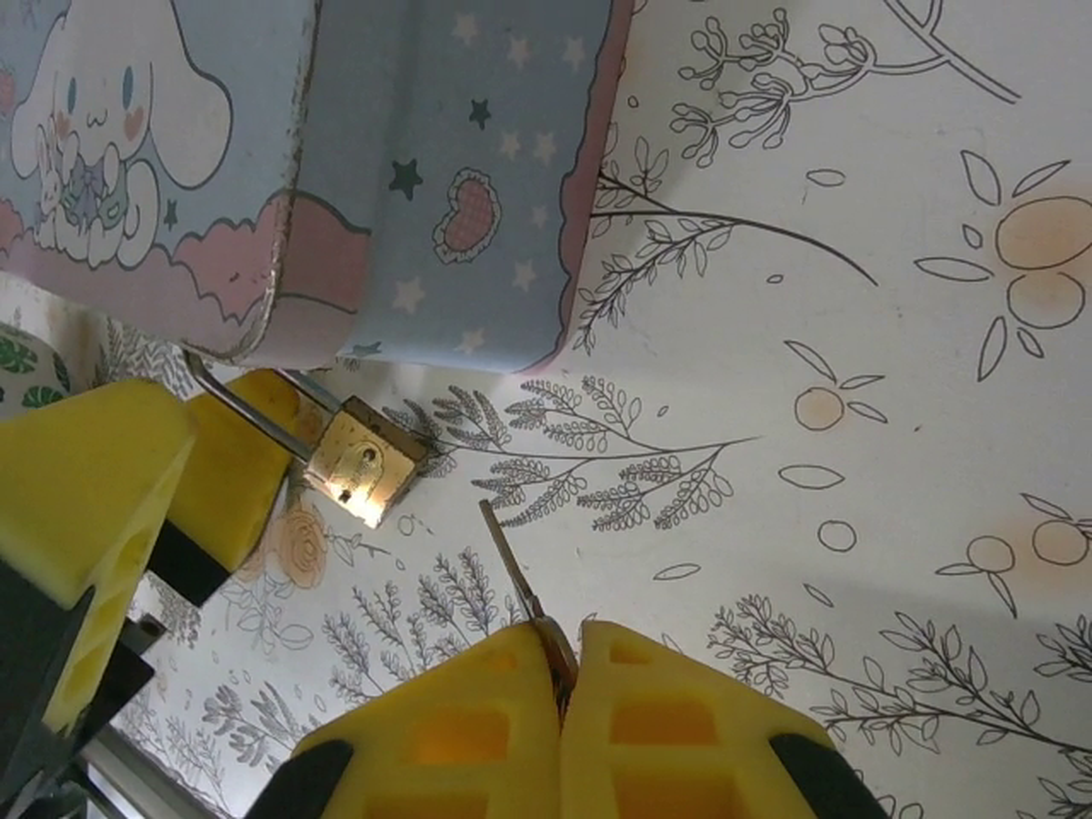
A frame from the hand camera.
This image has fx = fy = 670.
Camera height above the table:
0.124 meters.
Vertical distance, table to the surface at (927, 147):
0.000 meters.
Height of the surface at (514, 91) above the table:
0.032 meters.
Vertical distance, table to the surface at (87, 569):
0.087 meters.
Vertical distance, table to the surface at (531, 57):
0.030 meters.
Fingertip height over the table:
0.049 meters.
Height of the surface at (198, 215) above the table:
0.074 meters.
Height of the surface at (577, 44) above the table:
0.018 meters.
